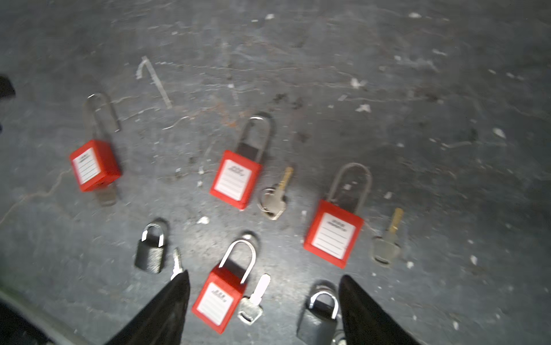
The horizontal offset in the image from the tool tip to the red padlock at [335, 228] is seven centimetres right.
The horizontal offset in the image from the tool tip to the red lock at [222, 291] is four centimetres left.
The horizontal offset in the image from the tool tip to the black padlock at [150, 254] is twelve centimetres left.
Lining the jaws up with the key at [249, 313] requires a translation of one centimetre left and thirteen centimetres down.
